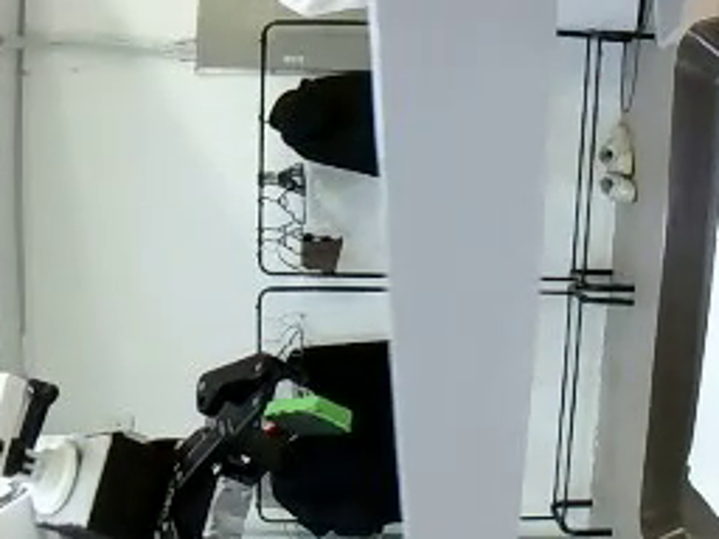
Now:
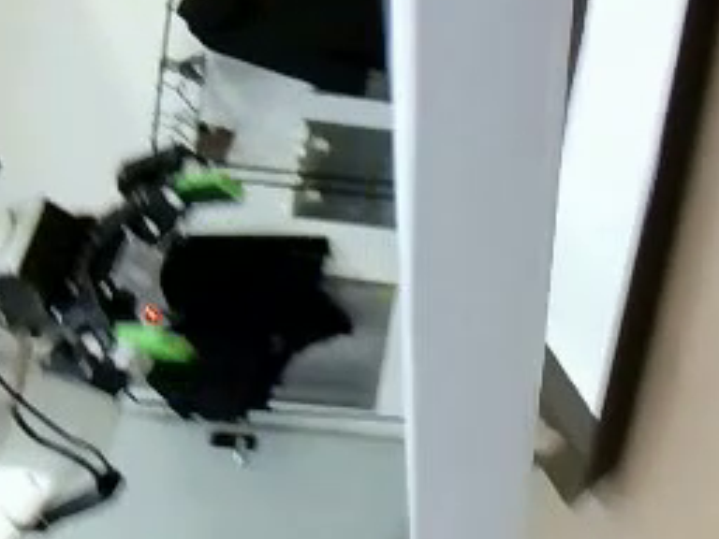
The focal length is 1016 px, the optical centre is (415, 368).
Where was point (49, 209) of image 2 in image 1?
[119, 441]
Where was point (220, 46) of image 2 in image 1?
[316, 155]
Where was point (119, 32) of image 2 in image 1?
[213, 148]
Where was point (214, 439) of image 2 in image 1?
out of view
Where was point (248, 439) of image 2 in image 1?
out of view
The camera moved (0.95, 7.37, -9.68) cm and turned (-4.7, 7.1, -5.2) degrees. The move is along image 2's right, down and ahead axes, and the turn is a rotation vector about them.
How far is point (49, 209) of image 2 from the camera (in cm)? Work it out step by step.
Same point in image 1: (119, 441)
Lens distortion: too large to triangulate
Estimated depth ≈ 57.0 cm
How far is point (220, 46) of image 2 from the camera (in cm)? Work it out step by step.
Same point in image 1: (316, 155)
Lens distortion: too large to triangulate
Estimated depth ≈ 382.7 cm
